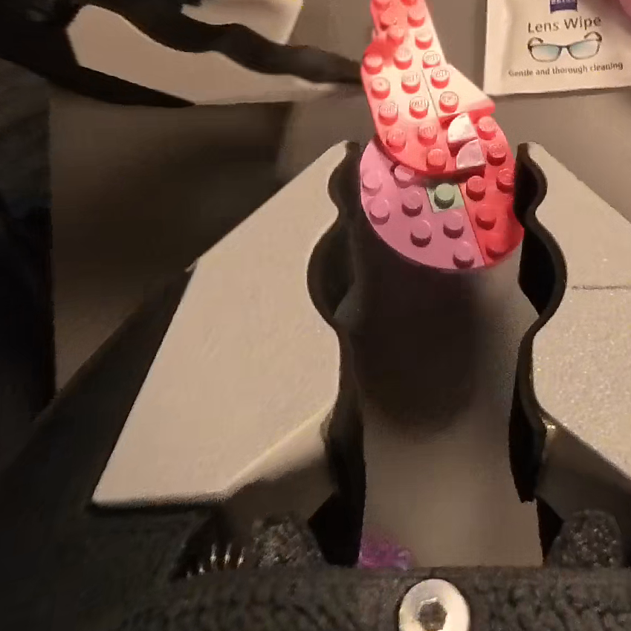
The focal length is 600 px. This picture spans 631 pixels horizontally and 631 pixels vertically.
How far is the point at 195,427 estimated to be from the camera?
0.079m

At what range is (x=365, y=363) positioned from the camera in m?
0.178

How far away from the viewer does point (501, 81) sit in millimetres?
178

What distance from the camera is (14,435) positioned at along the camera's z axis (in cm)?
26.0

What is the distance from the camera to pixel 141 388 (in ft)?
0.278

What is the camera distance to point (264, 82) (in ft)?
0.560

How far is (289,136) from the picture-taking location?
8.34 inches

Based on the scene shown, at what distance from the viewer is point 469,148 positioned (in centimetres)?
13.8

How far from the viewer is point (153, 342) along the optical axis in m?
0.091

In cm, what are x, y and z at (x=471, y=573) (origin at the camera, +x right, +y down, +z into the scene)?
(1.5, 2.2, 5.7)
